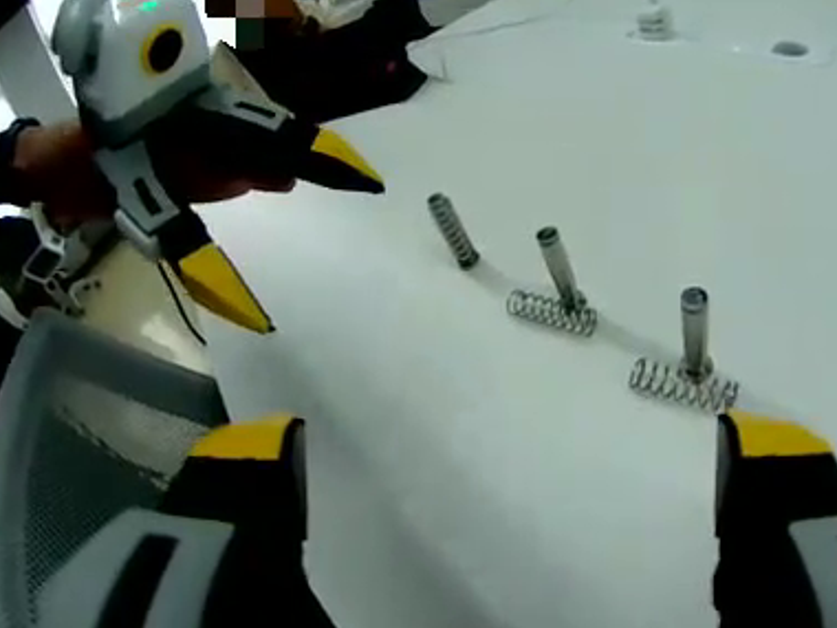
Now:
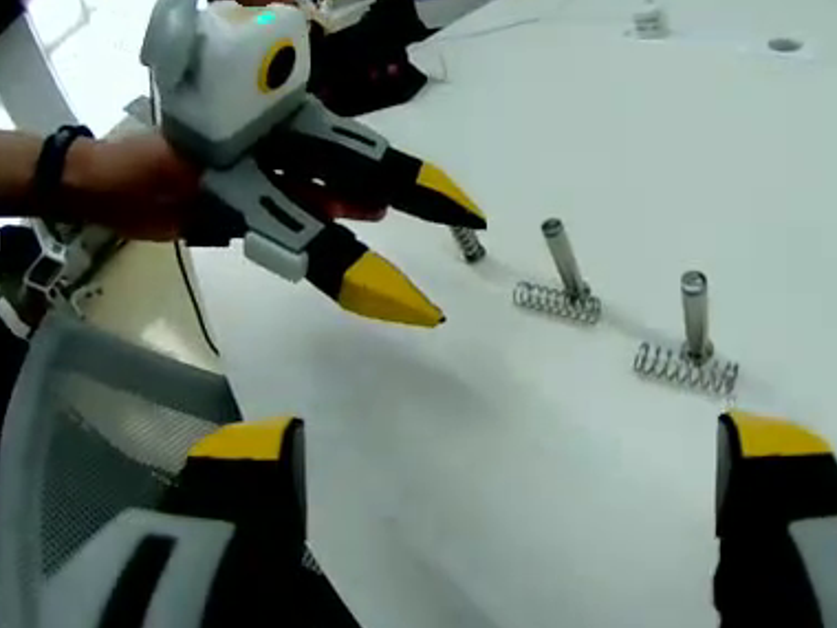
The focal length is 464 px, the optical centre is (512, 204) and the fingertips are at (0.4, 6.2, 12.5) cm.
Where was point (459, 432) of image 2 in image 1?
[455, 438]
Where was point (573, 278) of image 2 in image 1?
[569, 288]
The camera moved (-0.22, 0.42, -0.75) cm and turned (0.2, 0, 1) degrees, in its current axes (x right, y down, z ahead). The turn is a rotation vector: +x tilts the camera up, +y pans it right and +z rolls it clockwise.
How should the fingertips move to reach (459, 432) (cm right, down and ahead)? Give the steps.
Same point in image 1: (455, 438)
Lens distortion: too large to triangulate
Depth by eye ≈ 22.4 cm
Right of the camera ≈ -2.8 cm
Down from the camera ≈ 12.1 cm
From the fingertips = (right, down, depth) - fingertips = (-2.8, 12.1, 22.4) - (0.4, 6.2, 12.5) = (-3.2, 5.9, 9.9) cm
Between the fingers? no
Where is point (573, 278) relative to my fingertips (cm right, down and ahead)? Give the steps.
Same point in image 1: (569, 288)
Lens distortion: too large to triangulate
Depth by eye ≈ 26.0 cm
Right of the camera = (x - centre x) · depth / focal length = (573 - 512) · 26.0 / 464 = 3.4 cm
Down from the camera = (y - centre y) · depth / focal length = (278 - 204) · 26.0 / 464 = 4.1 cm
From the fingertips = (right, down, depth) - fingertips = (3.4, 4.1, 26.0) - (0.4, 6.2, 12.5) = (3.0, -2.1, 13.5) cm
Between the fingers? no
